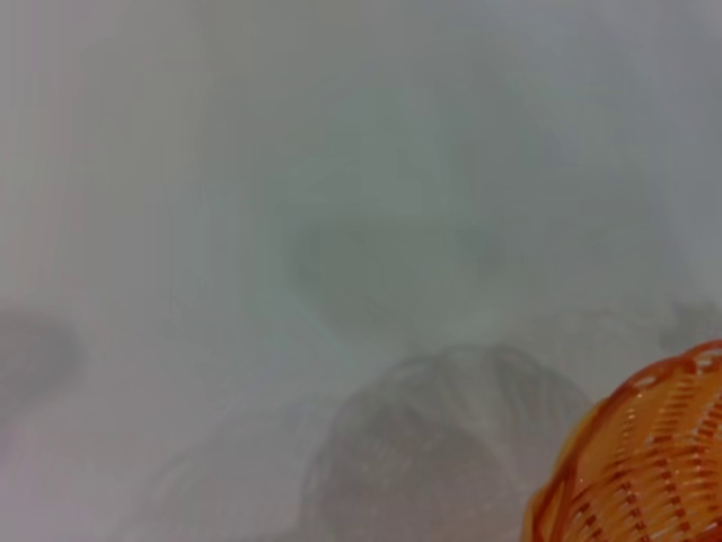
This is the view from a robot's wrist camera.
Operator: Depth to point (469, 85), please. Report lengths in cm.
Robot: about 40.0cm
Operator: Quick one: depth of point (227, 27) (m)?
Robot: about 0.323m
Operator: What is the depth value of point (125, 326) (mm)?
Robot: about 246mm
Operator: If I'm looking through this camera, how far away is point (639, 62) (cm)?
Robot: about 51.2cm
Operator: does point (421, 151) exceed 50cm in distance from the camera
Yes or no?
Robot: no
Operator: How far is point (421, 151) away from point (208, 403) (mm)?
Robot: about 178mm
